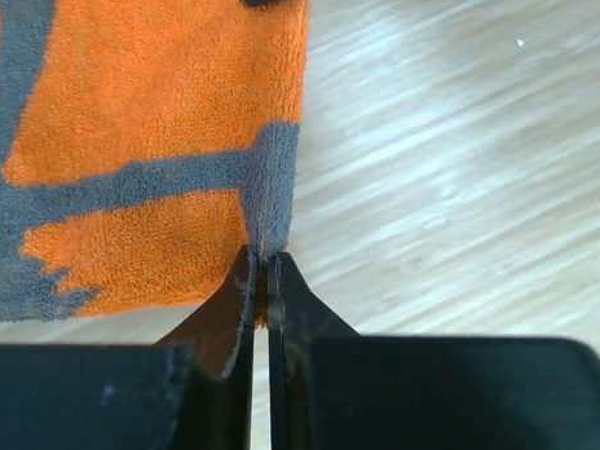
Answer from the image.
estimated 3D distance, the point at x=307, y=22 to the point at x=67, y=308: 4.8 inches
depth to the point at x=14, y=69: 5.6 inches
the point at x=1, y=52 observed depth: 5.5 inches
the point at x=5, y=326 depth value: 6.7 inches
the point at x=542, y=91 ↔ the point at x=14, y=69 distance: 6.9 inches
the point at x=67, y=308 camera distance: 6.5 inches
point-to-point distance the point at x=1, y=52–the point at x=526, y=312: 8.2 inches
